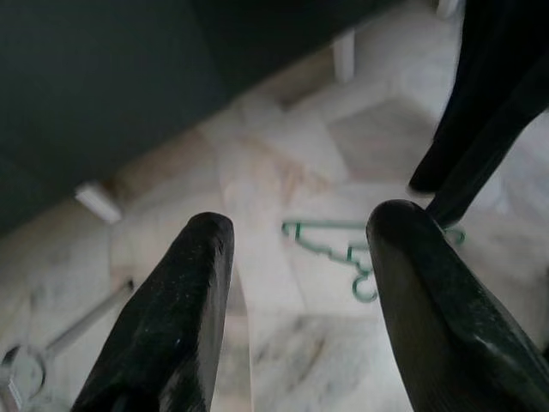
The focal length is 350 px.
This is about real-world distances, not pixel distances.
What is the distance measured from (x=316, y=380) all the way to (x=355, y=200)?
386 mm

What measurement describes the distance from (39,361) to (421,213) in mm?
530

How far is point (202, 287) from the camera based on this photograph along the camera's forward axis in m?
0.063

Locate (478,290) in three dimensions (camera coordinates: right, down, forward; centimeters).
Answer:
(3.5, 1.5, 6.1)

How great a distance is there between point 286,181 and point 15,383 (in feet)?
2.022

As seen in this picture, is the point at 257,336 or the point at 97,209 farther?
the point at 97,209

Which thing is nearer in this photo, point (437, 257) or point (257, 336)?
point (437, 257)

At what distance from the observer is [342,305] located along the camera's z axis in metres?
0.692

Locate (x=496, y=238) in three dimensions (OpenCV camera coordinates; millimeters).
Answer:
(456, 70, 726)

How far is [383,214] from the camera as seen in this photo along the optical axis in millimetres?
95

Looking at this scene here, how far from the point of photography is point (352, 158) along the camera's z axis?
0.847m

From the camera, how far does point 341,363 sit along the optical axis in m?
0.642

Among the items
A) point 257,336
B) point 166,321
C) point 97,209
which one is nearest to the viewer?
point 166,321

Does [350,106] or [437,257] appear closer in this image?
[437,257]

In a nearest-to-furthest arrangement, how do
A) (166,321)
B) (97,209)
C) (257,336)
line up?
(166,321)
(257,336)
(97,209)

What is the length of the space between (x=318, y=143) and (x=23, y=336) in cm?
83.3

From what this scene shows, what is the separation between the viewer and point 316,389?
2.065 ft

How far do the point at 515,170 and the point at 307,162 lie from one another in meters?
0.471

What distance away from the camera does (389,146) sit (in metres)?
0.840

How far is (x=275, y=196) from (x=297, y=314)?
0.282 metres

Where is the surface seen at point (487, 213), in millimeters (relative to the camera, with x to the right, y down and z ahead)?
(451, 18, 747)

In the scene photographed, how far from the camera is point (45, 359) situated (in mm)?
451

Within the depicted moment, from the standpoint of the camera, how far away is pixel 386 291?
87mm
